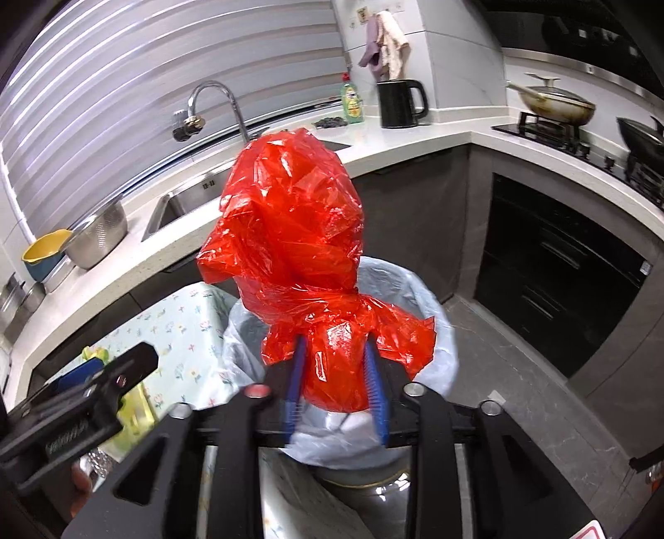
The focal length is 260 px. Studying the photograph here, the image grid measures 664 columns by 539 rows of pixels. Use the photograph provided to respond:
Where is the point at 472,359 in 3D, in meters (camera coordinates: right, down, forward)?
(0.566, 0.330, 0.906)

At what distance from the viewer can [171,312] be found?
1.192 feet

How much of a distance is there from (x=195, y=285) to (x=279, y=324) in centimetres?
35.2

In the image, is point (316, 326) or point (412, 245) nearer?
point (316, 326)

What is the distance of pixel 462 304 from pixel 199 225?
1.11 m

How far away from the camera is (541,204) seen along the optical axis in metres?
0.54

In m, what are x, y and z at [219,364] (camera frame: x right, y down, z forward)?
(-0.134, 0.101, 0.271)

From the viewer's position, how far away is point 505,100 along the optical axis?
79.4cm

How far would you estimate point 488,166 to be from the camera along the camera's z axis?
645 millimetres

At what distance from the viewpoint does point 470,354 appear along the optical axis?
0.92 meters

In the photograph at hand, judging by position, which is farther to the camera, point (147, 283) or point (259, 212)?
point (147, 283)

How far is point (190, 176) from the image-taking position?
81.2 cm

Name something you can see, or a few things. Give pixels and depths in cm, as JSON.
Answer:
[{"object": "crumpled red plastic bag", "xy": [295, 232], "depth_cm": 10.4}, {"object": "bin", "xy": [445, 352], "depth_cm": 22.0}]

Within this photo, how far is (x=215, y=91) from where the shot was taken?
0.72 metres

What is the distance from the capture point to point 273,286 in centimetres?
11.0

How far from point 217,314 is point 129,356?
25.9 cm

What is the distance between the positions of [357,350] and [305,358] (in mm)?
23
